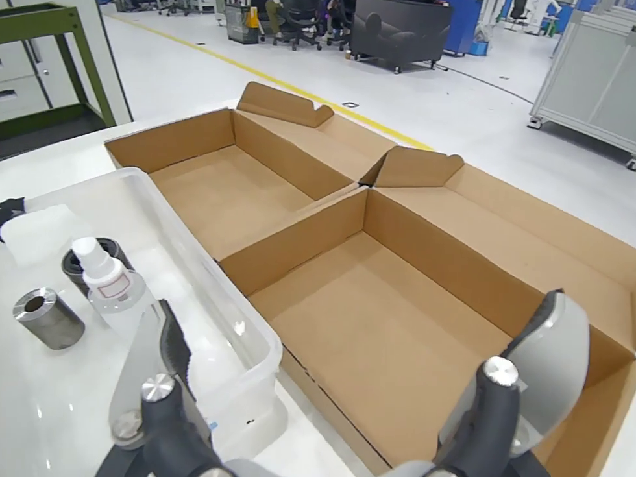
Query: Does a 9 centimeters opening suffice to grasp the cylinder near (48, 317) across its width?
Result: Yes
Query: What's the distance from my viewpoint to the cylinder near (48, 317)? Round it. Tell me briefly.
Result: Depth: 27 centimeters.
Query: How far away does the bin near (199, 254) sit from the point where this was shot? Round it. Tell me briefly.
Result: Depth: 26 centimeters.
Query: i need the depth for the bottle near (111, 280)
Round it. Tell me briefly.
Result: Somewhere near 22 centimeters.
